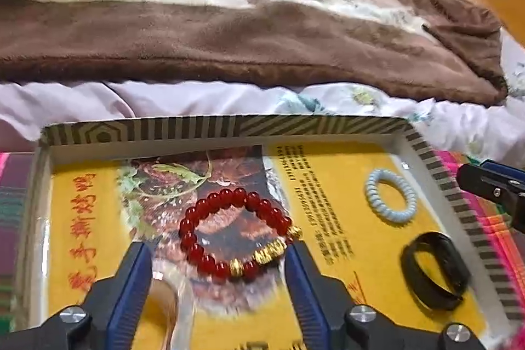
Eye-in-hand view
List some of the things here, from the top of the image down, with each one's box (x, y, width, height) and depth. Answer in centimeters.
1. light blue coil bracelet: [365, 168, 52, 57], 24.4 cm
2. red bead bracelet: [179, 187, 123, 93], 19.7 cm
3. black wristband: [401, 232, 69, 79], 20.5 cm

